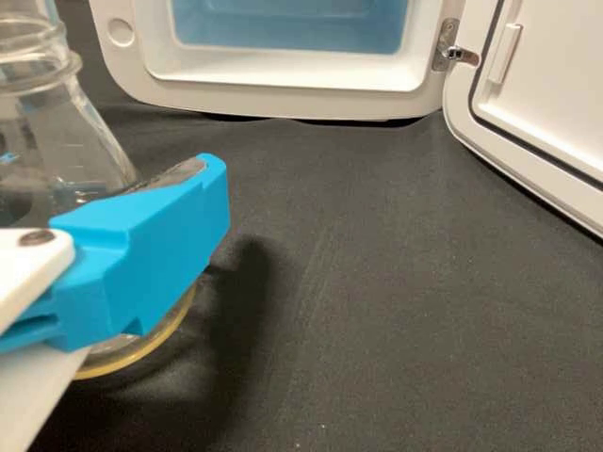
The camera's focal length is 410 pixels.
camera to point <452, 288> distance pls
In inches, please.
7.7 in.
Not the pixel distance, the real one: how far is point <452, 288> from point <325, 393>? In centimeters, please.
8.3 cm.
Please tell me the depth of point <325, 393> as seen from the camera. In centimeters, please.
15.5 cm.
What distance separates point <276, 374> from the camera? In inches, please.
6.3 in.
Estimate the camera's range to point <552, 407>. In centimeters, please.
15.3 cm.
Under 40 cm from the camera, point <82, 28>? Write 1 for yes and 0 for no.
0
